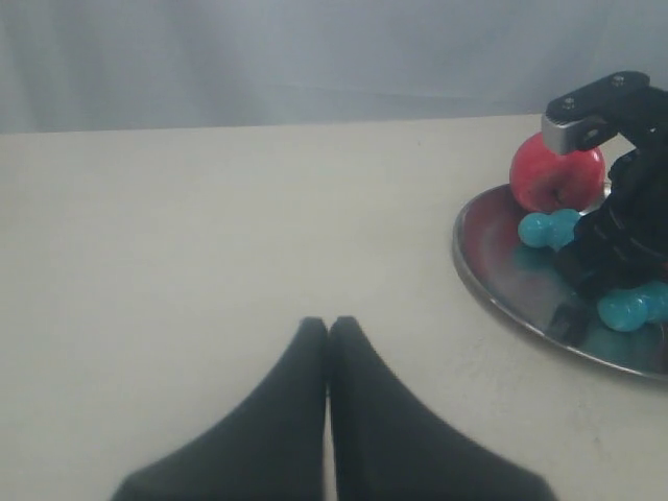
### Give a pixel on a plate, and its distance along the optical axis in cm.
[501, 282], 38.9 cm

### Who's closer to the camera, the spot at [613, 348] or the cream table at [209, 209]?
the spot at [613, 348]

